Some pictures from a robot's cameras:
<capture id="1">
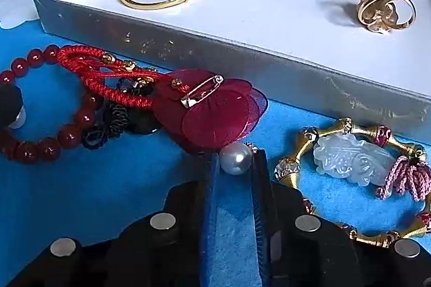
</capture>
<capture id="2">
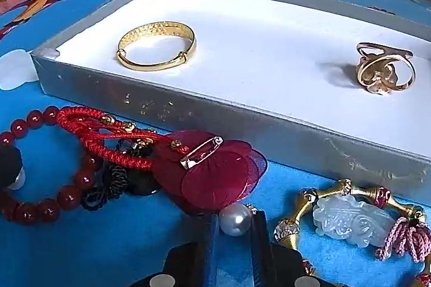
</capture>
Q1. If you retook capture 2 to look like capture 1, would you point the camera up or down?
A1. down

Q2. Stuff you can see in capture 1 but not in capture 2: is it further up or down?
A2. down

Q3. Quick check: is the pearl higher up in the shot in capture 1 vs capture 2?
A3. yes

